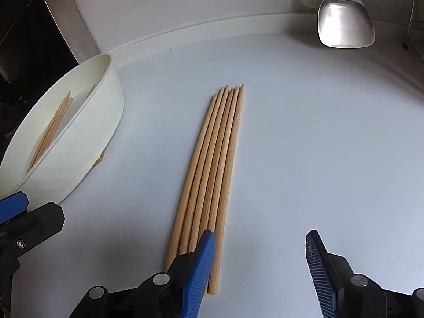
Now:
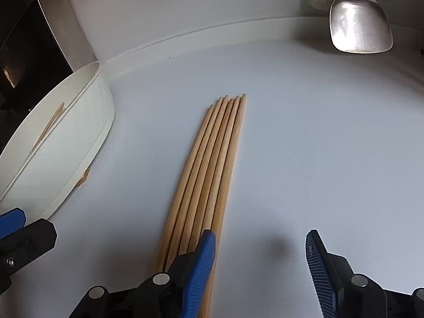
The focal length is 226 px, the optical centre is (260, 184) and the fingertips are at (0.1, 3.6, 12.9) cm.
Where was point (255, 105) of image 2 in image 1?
[253, 97]
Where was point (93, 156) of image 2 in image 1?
[107, 142]
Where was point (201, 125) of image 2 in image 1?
[206, 114]
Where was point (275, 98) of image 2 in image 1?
[269, 89]
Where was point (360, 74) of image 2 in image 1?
[346, 67]
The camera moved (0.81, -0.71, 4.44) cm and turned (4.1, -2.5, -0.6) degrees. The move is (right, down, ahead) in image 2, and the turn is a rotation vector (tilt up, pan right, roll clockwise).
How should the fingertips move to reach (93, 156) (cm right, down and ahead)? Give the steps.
In image 1: (107, 142)
Lens distortion: too large to triangulate
Depth ~ 21.4 cm
Right of the camera ~ -19.7 cm
Down from the camera ~ -3.3 cm
Offset = (right, down, depth) - fingertips = (-19.7, -3.3, 21.4) - (0.1, 3.6, 12.9) = (-19.8, -6.9, 8.5) cm
Would closing now pinch that exact spot? no
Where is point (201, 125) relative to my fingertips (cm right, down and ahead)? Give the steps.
In image 1: (206, 114)
Lens distortion: small
Without the rotation = (206, 114) rotated by (-4.1, 2.5, 0.6) degrees = (218, 131)
Parallax in x = 218 - 201 = 17 px
Pixels from centre = 218 - 260 = -42 px
Depth = (focal length * move right - pixels from centre * move ahead) / parallax = (226 * 0.81 - (-42) * 4.44) / 17 = (183.06 - (-186.48)) / 17 = 369.54 / 17 = 21.7 cm
Right of the camera ~ -5.9 cm
Down from the camera ~ -5.9 cm
Offset = (right, down, depth) - fingertips = (-5.9, -5.9, 21.7) - (0.1, 3.6, 12.9) = (-6.0, -9.5, 8.8) cm
Would closing now pinch that exact spot? no
